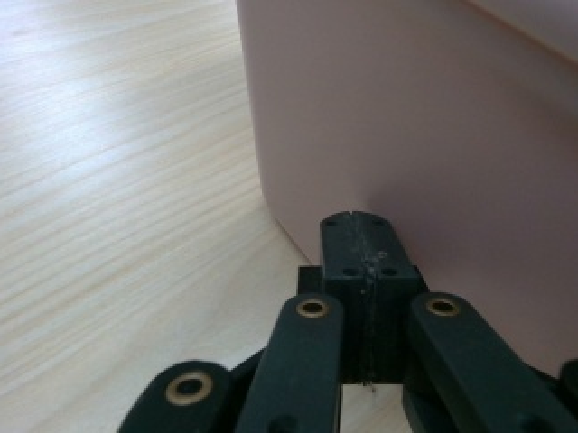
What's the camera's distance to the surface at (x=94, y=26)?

about 28.6 cm

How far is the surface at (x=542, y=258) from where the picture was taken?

about 6.6 cm

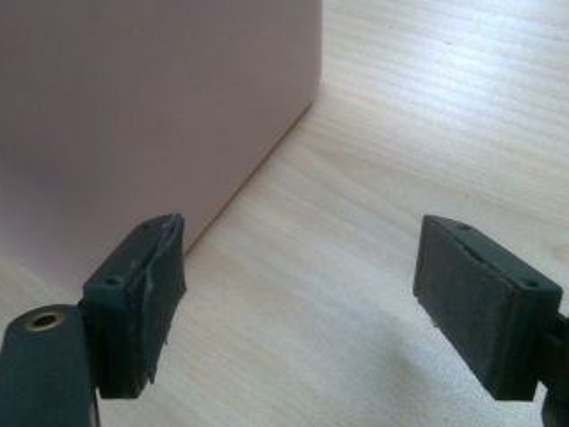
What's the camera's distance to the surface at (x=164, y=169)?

about 10.8 cm

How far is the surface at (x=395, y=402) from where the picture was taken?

about 12.1 cm

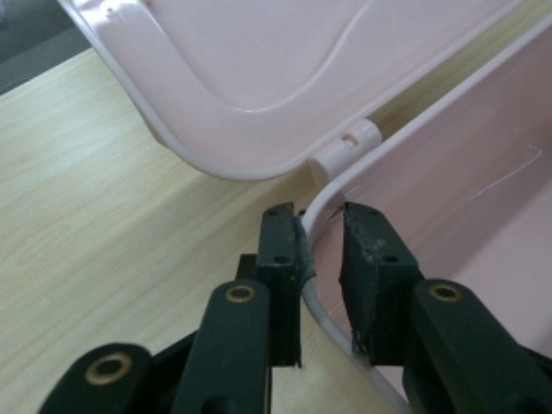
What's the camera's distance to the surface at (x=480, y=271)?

about 20.5 cm

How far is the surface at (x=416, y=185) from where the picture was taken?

about 16.3 cm

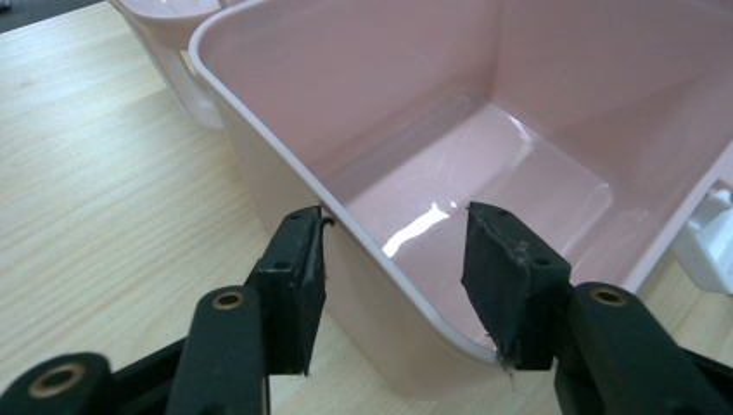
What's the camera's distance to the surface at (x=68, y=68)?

about 31.2 cm

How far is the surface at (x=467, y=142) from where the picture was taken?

about 28.2 cm

